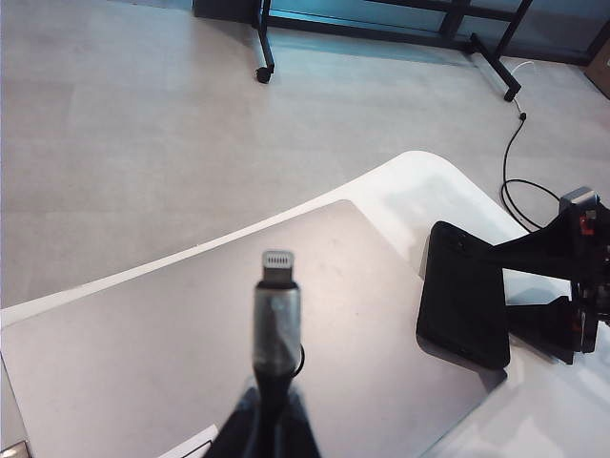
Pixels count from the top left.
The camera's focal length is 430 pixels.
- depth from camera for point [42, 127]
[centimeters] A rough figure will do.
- About 140 cm.
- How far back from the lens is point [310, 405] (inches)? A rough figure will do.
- It's roughly 12 in from the lens.
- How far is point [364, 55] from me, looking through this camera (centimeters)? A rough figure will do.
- That's 222 cm.
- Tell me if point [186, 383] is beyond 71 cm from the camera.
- No.
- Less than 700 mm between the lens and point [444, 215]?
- Yes.
